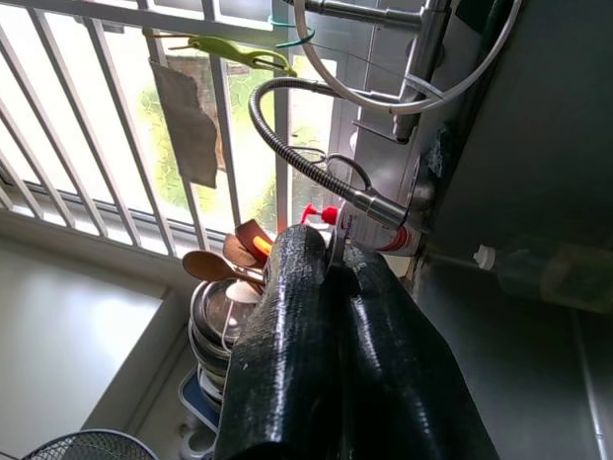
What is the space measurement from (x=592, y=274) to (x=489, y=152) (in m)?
0.188

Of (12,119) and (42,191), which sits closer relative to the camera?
(12,119)

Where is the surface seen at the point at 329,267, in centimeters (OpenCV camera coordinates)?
(0.4, 0.7, 7.6)

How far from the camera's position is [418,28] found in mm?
390

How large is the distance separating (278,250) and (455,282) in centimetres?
53.4

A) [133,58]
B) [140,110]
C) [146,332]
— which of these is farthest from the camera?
[146,332]

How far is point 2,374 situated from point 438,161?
103.3 centimetres

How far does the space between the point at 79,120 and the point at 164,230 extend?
287 millimetres

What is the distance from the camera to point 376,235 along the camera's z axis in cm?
60.9

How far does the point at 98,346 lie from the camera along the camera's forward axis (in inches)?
37.43

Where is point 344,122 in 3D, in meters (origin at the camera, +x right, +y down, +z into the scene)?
(0.064, -0.179, 0.654)

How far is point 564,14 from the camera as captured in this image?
34.3 cm

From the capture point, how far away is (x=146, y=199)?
939mm

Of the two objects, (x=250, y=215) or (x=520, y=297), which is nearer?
(x=520, y=297)

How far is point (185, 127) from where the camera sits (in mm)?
689

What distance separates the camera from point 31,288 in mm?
1031

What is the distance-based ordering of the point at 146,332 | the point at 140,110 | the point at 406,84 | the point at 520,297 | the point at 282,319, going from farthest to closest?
the point at 146,332
the point at 140,110
the point at 520,297
the point at 406,84
the point at 282,319

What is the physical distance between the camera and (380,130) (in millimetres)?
522

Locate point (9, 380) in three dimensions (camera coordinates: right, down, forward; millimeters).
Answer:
(-667, 338, 892)

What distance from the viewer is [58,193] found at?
96.4cm

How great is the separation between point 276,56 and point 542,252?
410 millimetres

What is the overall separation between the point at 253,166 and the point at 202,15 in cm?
28.9

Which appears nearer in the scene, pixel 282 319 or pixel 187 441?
pixel 282 319
